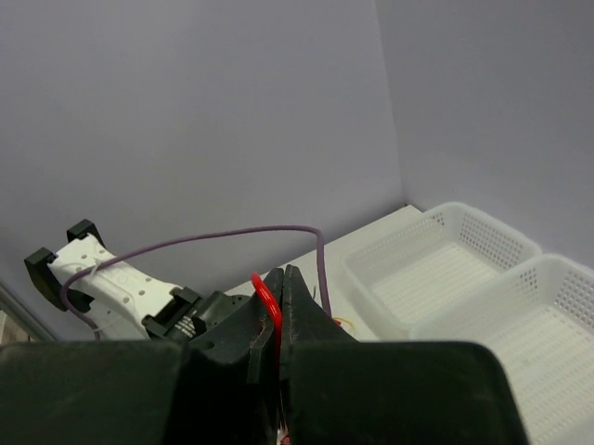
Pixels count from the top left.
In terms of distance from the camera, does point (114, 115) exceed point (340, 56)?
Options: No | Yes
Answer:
No
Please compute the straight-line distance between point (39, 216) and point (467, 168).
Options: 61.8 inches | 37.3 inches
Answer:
37.3 inches
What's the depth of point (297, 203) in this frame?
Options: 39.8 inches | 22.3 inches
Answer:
39.8 inches
